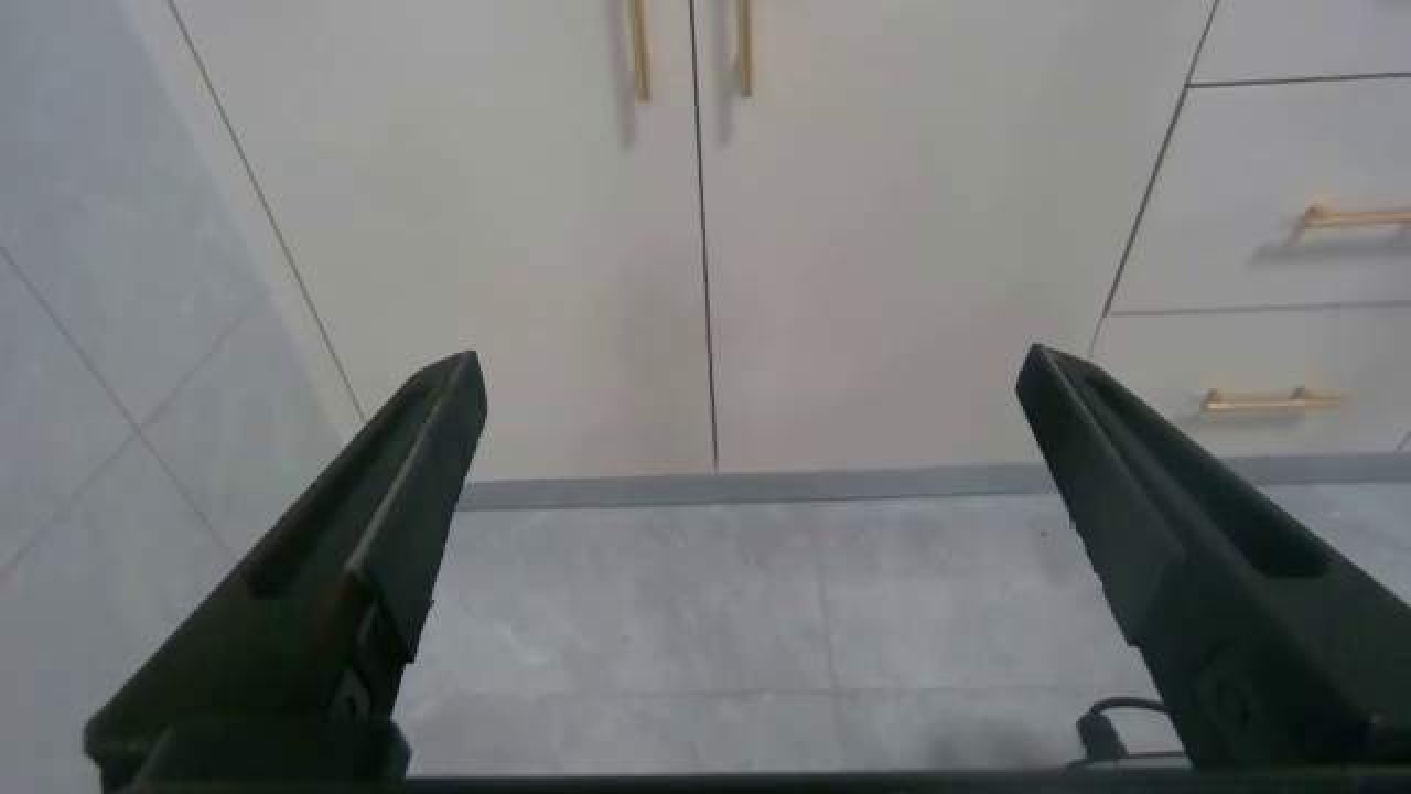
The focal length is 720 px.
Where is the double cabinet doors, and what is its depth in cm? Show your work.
Position in the image: (688, 199)
Edges: (285, 239), (1127, 239)
Size in pixels = 1127 - 285 = 842 px
Physical size: about 80.9 cm
Depth = focal length * physical size / size in pixels = 720 * 80.9 / 842 = 69.2 cm
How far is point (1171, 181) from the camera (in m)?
0.649
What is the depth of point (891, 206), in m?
0.663
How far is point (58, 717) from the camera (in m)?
0.466
